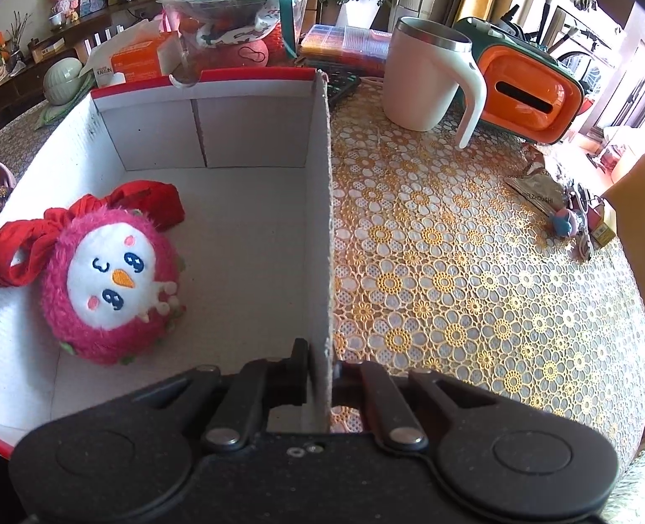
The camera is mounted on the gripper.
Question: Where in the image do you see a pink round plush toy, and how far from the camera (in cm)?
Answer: <114, 285>, 13.3cm

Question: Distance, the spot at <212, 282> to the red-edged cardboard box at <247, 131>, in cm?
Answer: 10.8

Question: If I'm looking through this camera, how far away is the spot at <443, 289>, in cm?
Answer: 20.3

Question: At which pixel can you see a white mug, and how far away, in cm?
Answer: <427, 77>, 23.4cm

